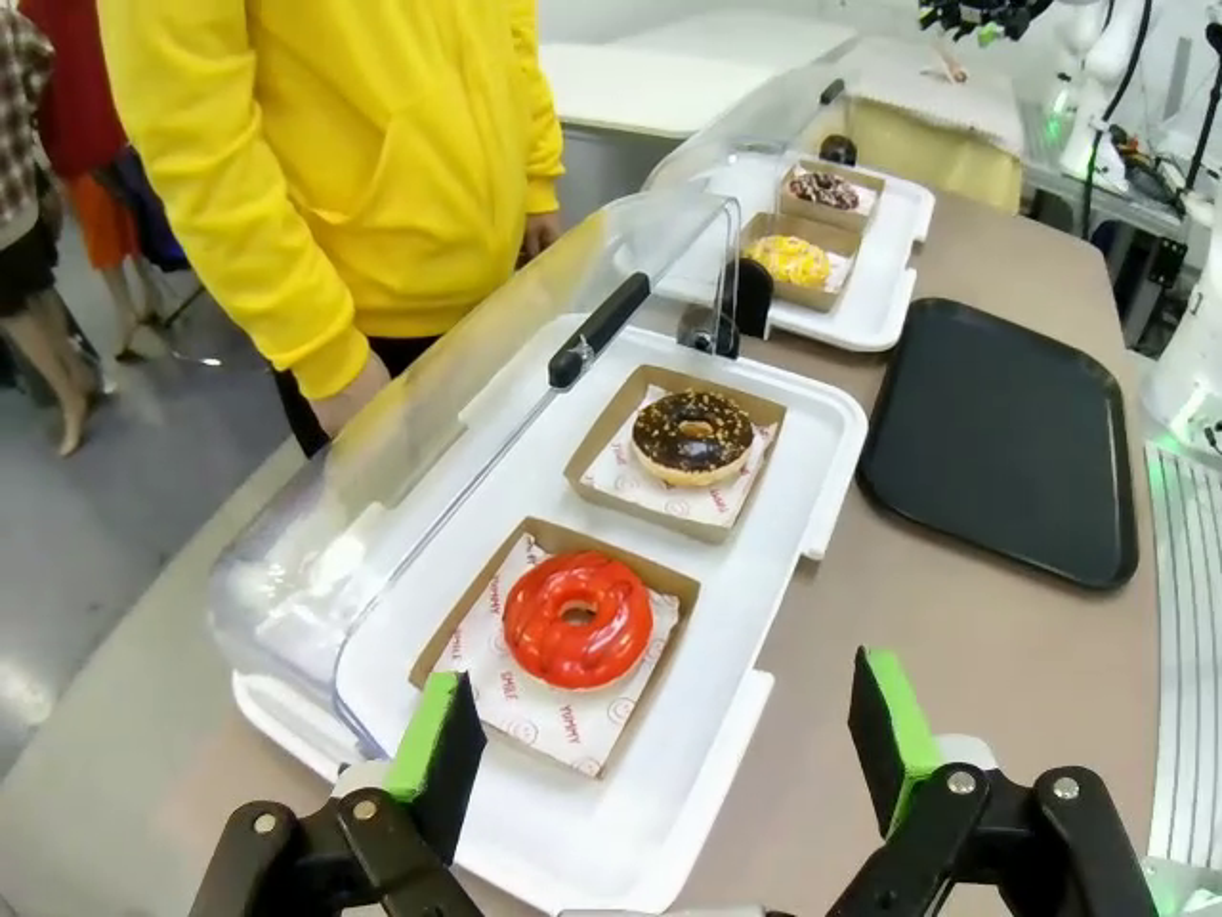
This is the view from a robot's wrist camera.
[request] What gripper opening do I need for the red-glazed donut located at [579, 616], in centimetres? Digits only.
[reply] 8.9
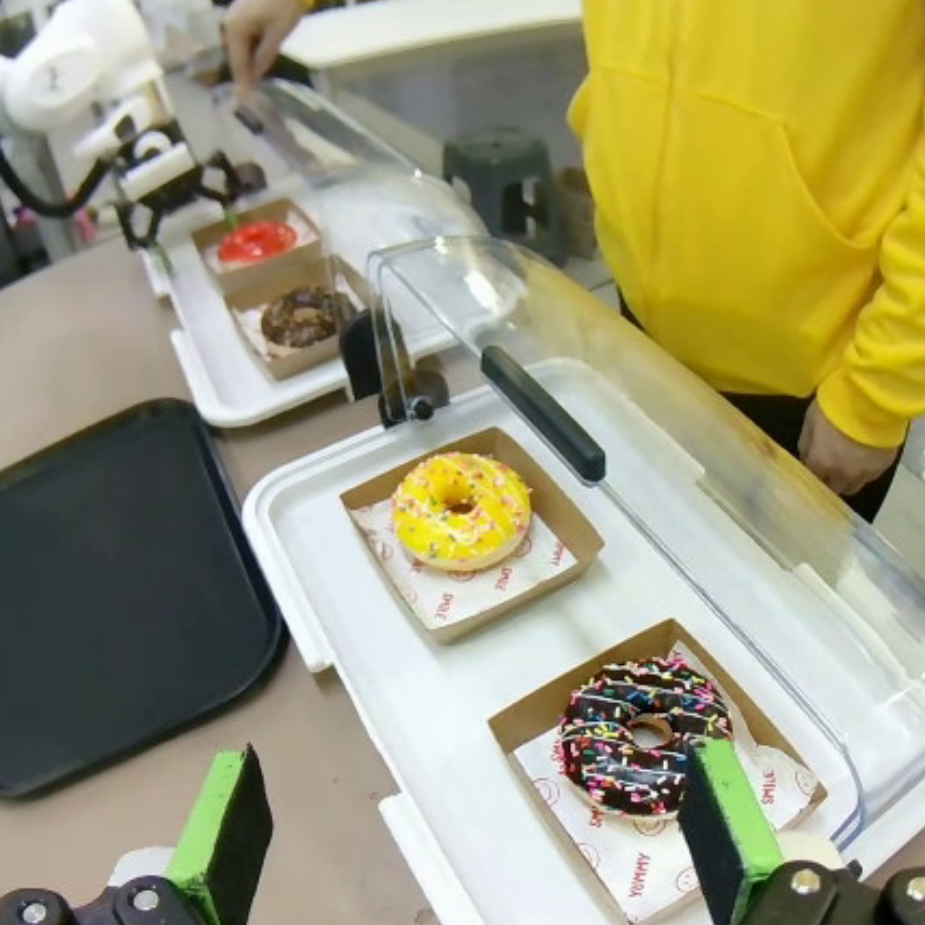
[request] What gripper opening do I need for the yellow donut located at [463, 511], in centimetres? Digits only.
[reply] 9.1
